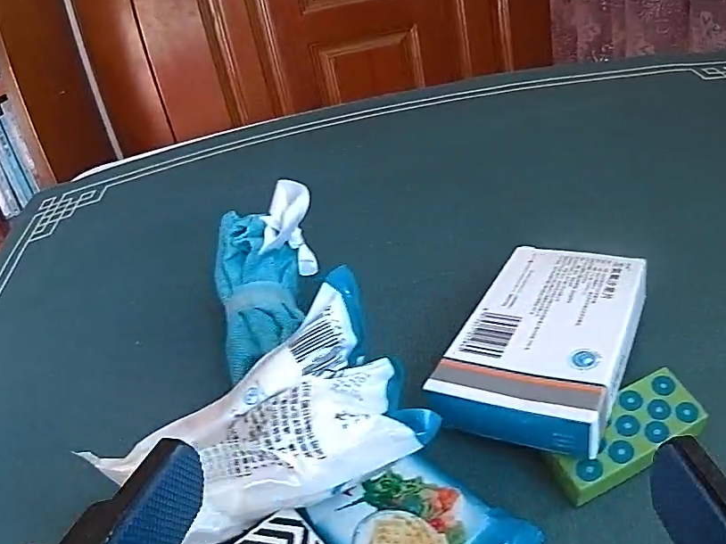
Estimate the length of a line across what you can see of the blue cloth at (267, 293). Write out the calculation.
Real size ≈ 3.6 cm
Opposite edges: (219, 298), (296, 291)
Apparent size = √((296 - 219)² + (298 - 291)²) = 77 px
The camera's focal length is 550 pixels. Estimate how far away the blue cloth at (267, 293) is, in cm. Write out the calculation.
Depth = focal length × real size / apparent size = 550 × 3.6 / 77 = 25.7 cm
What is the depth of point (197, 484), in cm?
10.5
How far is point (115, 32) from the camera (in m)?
0.79
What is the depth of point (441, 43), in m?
0.92
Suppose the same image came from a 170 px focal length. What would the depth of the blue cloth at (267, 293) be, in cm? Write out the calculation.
Depth = focal length × real size / apparent size = 170 × 3.6 / 77 = 7.9 cm
